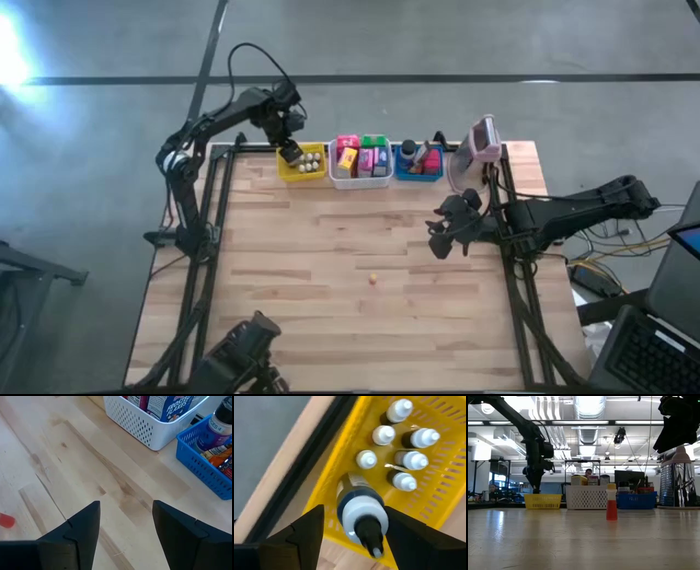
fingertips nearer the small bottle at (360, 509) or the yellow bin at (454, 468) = The small bottle.
